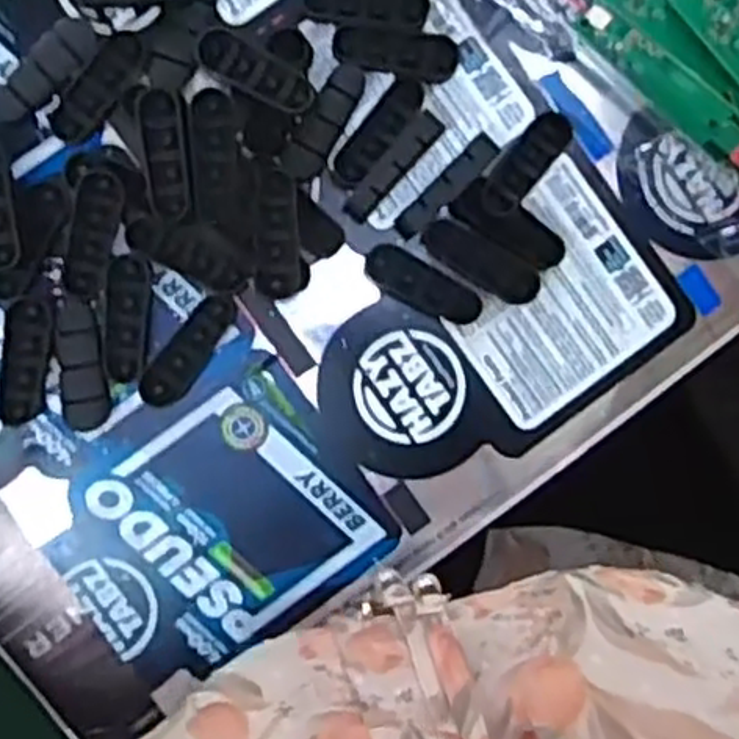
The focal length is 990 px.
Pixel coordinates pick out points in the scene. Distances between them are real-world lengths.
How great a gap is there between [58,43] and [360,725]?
258 millimetres

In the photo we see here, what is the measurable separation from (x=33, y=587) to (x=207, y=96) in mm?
198

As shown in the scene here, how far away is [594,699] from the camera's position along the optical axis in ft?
0.899

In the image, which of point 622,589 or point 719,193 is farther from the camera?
point 719,193

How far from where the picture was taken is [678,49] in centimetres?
36.2

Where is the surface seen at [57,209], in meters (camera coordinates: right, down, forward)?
(-0.116, -0.060, 0.367)

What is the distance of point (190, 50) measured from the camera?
363 mm

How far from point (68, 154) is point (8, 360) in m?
0.080

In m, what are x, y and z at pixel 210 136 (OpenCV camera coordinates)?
(-0.058, -0.085, 0.358)

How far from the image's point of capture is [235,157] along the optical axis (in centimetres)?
35.9

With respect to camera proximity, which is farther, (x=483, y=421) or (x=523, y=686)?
(x=483, y=421)

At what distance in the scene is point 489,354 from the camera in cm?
38.6

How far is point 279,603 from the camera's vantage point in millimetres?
388

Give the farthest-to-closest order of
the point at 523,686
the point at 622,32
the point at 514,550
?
the point at 514,550 → the point at 622,32 → the point at 523,686

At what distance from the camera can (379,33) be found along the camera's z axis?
1.218 ft

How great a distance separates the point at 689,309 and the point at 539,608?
0.148 meters

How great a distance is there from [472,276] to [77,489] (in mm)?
172

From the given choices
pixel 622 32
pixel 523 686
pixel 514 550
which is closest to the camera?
pixel 523 686

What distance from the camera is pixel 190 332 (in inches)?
14.77

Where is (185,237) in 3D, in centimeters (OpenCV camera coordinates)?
(-7.0, -5.0, 37.3)

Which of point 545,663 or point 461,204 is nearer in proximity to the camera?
point 545,663

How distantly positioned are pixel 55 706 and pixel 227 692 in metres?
0.109

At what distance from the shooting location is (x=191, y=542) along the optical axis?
1.260 feet
